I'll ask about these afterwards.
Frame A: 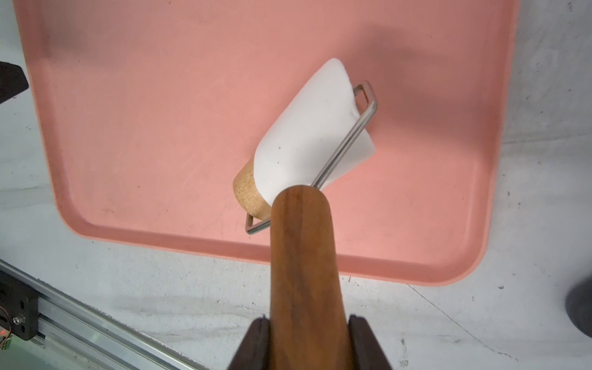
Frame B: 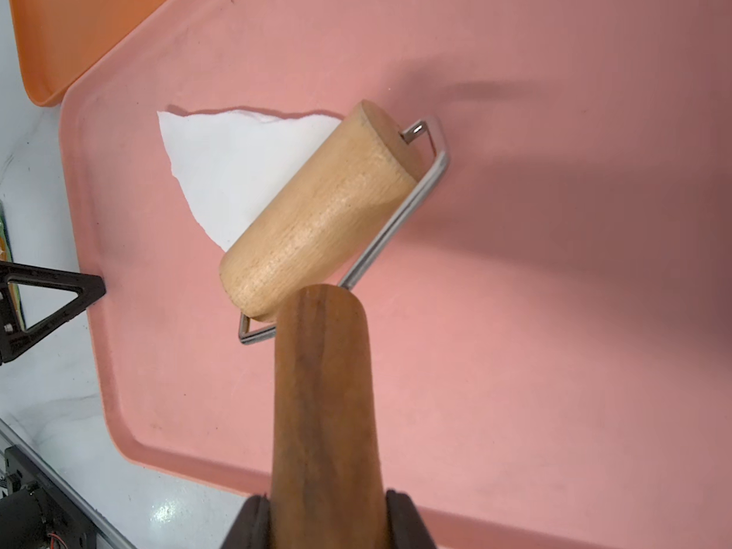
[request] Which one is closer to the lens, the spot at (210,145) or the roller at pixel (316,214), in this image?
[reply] The roller at pixel (316,214)
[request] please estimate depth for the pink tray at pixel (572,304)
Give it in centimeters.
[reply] 14.7 cm
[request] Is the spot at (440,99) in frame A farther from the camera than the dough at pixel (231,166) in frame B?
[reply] No
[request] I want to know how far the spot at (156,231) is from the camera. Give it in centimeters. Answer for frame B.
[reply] 25.7 cm
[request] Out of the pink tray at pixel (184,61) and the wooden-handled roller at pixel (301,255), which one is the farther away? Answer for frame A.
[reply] The pink tray
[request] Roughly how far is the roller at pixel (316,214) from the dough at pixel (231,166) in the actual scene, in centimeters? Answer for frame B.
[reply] 10.0 cm
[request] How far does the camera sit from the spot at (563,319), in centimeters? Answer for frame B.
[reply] 14.9 cm
